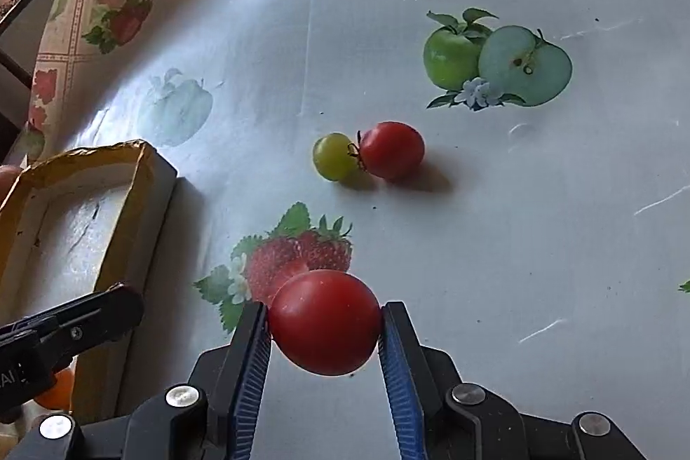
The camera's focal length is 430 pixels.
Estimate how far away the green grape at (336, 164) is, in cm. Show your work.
Real size ≈ 2.8 cm
Endpoints: (330, 133), (340, 182)
Size in pixels = √((340 − 330)² + (182 − 133)²) = 50 px
Distance from the camera = focal length × real size ÷ size in pixels = 430 × 2.8 ÷ 50 = 24.1 cm
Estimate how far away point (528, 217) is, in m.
0.186
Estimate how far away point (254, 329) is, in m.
0.101
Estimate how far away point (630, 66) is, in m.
0.194
